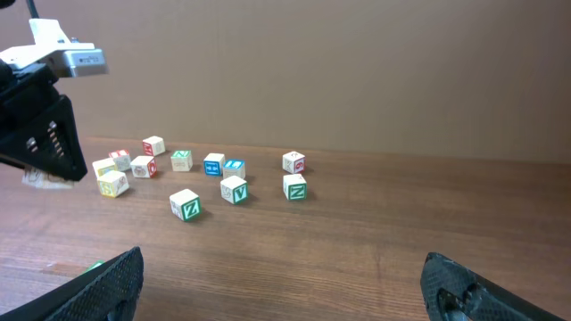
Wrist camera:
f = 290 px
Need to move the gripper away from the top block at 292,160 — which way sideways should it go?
left
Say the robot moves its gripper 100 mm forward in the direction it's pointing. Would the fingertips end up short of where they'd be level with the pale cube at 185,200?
yes
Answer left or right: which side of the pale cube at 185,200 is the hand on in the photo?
right
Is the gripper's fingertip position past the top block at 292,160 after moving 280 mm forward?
no
